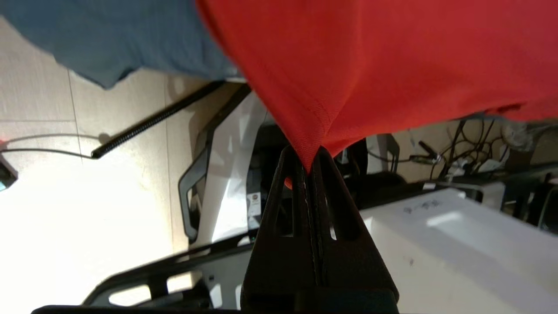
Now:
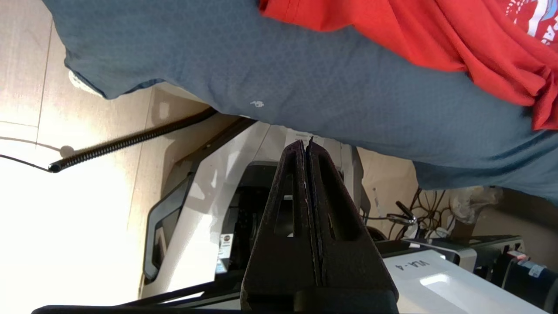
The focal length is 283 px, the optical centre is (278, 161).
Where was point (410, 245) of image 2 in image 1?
[424, 186]
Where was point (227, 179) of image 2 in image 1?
[242, 143]
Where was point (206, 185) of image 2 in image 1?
[224, 151]
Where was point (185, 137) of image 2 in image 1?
[204, 107]
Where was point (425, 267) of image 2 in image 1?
[436, 208]
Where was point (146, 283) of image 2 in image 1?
[190, 243]
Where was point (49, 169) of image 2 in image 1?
[91, 156]
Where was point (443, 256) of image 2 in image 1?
[462, 194]
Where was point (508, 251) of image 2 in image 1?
[550, 179]
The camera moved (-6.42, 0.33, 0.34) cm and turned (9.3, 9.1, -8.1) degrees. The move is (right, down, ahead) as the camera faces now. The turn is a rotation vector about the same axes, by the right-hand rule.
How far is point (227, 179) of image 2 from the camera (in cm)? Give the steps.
Same point in image 1: (242, 143)
Lens distortion: small
Corrected for the turn = (242, 143) rotated by (-9.3, -9.1, 8.1) degrees = (195, 181)
Disparity in x = 195 − 227 = -32 px
Pixels from centre = 195 − 278 = -83 px
Depth = (focal length × move right − pixels from centre × move ahead) ÷ disparity = (283 × (-6.42) − (-83) × 0.34) ÷ (-32) = (-1816.86 − (-28.22)) ÷ (-32) = -1788.64 ÷ (-32) = 55.9 cm
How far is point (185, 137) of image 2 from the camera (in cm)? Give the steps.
Same point in image 1: (204, 107)
Lens distortion: small
Corrected for the turn = (204, 107) rotated by (-9.3, -9.1, 8.1) degrees = (161, 138)
Disparity in x = 161 − 185 = -24 px
Pixels from centre = 161 − 278 = -117 px
Depth = (focal length × move right − pixels from centre × move ahead) ÷ disparity = (283 × (-6.42) − (-117) × 0.34) ÷ (-24) = (-1816.86 − (-39.78)) ÷ (-24) = -1777.08 ÷ (-24) = 74.0 cm
